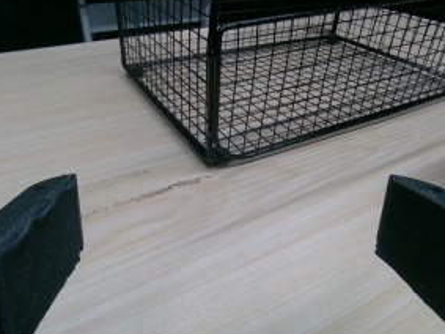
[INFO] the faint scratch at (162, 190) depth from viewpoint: 8.9 in.
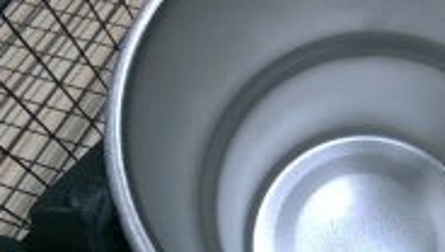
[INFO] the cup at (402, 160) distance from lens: 4.1 in.
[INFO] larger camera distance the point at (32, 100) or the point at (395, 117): The point at (32, 100).
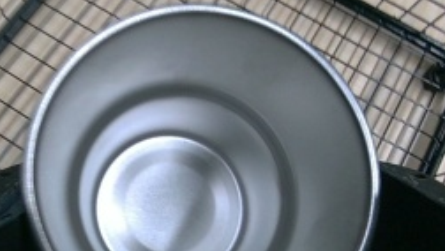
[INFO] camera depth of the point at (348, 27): 8.4 in.
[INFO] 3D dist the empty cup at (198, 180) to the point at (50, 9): 5.5 in.
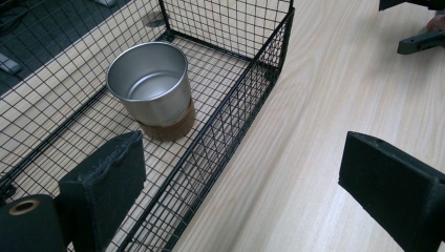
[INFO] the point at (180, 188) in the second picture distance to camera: 3.1 in.
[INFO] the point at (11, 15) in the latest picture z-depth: 61.8 in.
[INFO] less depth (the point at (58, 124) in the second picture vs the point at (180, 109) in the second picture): The point at (180, 109) in the second picture.
